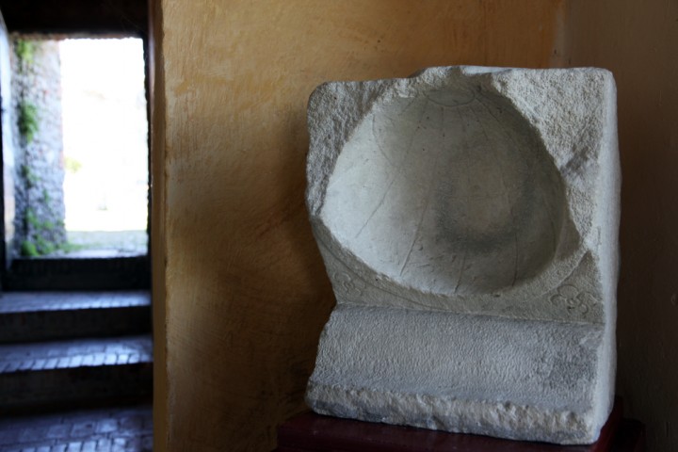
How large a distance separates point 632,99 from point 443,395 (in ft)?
2.59

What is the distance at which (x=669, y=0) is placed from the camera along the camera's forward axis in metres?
1.38

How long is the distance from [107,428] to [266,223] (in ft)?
6.92

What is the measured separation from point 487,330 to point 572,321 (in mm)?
147

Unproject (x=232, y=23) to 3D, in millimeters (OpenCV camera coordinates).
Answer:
(-252, -479, 1636)

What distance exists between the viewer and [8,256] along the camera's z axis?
4805 mm

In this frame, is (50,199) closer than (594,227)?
No

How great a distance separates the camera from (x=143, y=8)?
470 cm

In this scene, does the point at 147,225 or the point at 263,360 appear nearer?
the point at 263,360

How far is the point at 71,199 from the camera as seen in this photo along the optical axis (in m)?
7.93

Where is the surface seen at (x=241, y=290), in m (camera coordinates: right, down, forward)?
(-0.24, 0.16, 1.68)

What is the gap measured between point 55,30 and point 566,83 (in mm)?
4714

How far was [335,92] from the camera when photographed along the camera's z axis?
128 cm

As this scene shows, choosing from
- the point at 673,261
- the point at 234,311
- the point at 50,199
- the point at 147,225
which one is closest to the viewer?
the point at 673,261

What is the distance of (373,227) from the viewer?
134cm

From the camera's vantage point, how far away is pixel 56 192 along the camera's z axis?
221 inches

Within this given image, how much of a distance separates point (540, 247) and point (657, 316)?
38 centimetres

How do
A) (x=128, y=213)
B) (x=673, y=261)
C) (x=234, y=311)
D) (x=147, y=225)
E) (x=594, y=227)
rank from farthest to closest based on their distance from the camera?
(x=128, y=213) → (x=147, y=225) → (x=234, y=311) → (x=673, y=261) → (x=594, y=227)

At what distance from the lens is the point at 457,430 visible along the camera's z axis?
117 cm

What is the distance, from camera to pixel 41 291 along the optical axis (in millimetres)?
4840

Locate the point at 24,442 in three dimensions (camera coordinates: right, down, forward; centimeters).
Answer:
(-142, 98, 314)

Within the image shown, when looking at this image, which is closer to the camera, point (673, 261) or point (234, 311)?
point (673, 261)

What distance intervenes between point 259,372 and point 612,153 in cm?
97
